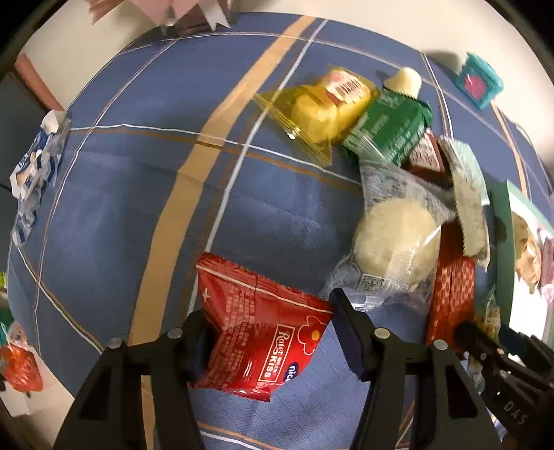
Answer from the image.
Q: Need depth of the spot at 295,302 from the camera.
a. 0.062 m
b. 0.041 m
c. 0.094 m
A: c
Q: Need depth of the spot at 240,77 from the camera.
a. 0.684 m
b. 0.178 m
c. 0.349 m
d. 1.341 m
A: b
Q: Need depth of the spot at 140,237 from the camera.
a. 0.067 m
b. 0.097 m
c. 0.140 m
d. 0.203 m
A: c
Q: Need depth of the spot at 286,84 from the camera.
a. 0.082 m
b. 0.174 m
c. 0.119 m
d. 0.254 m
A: b
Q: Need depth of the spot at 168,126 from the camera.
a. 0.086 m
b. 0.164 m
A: b
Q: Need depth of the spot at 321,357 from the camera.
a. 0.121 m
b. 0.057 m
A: a
